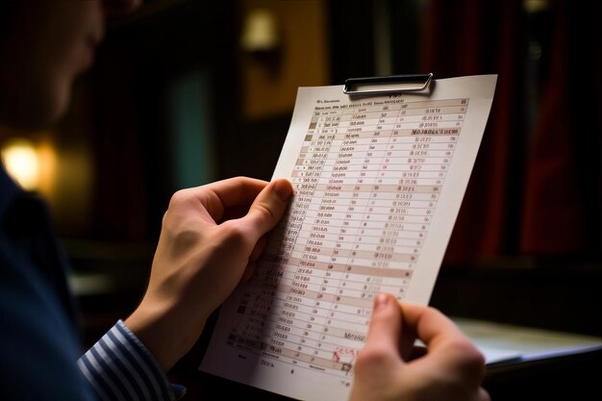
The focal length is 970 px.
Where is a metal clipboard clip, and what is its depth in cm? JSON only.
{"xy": [388, 84], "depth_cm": 104.0}
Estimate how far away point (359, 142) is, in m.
1.03
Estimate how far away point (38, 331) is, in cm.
79.4
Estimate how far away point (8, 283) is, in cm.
79.2
